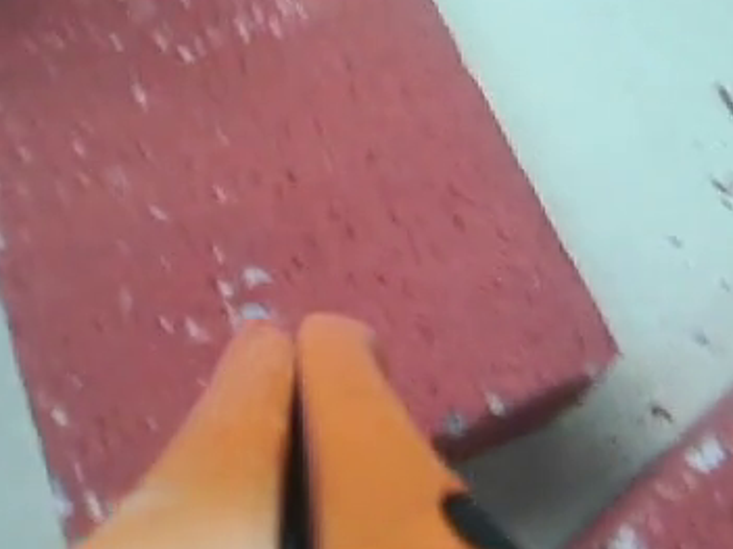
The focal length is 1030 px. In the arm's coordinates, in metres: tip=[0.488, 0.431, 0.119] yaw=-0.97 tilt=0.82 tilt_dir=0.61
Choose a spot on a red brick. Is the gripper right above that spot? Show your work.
Red brick: at (218, 107)
Going straight down, the gripper lands at: (290, 517)
Gap right in the picture ≈ -0.017 m
Gap up in the picture ≈ 0.077 m
Picture right, in the arm's axes = (cos(yaw), sin(yaw)) = (cos(-0.97), sin(-0.97)) = (0.565, -0.825)
Picture up, in the arm's axes = (-sin(yaw), cos(yaw)) = (0.825, 0.565)
Move = gap right × picture right + gap up × picture up = -0.017 × (0.565, -0.825) + 0.077 × (0.825, 0.565) = (0.054, 0.058) m
New position = tip + move = (0.488, 0.431) + (0.054, 0.058) = (0.542, 0.489) m
Distance to move = √(0.054² + 0.058²) = 0.079 m
Lined up (within 0.02 m)? 0.079 ≥ 0.02, so no
